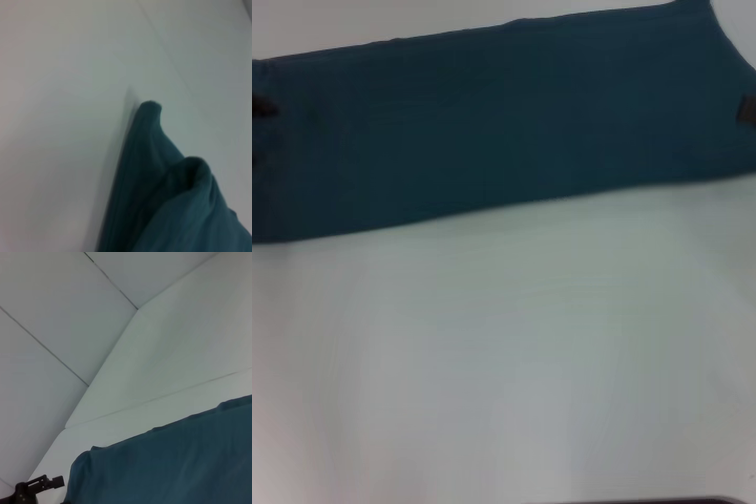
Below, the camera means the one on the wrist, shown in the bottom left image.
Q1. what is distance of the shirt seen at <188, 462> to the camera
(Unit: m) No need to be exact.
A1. 0.44 m

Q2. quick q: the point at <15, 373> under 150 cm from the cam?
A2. yes

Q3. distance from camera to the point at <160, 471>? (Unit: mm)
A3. 473 mm

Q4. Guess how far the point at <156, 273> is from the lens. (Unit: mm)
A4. 1157 mm

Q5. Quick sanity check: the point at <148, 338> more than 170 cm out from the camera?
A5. no

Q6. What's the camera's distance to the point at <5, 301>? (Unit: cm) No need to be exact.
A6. 103 cm

